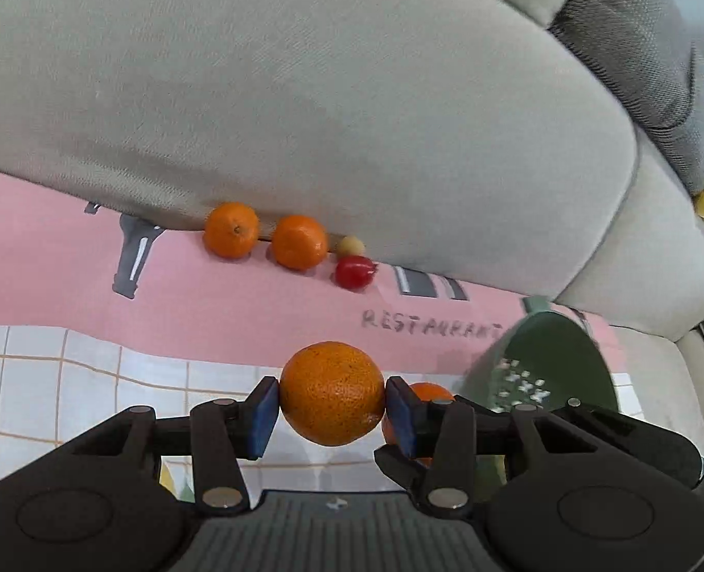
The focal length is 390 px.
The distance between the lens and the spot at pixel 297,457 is 23.8 cm.
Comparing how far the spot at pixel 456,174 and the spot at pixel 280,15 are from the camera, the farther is the spot at pixel 456,174.
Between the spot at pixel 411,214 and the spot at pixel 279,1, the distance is 22.3 cm.
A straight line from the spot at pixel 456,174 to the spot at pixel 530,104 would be 11.0 cm long.
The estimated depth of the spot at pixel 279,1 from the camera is 22.1 cm.
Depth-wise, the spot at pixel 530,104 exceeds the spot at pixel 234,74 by 7.7 cm.
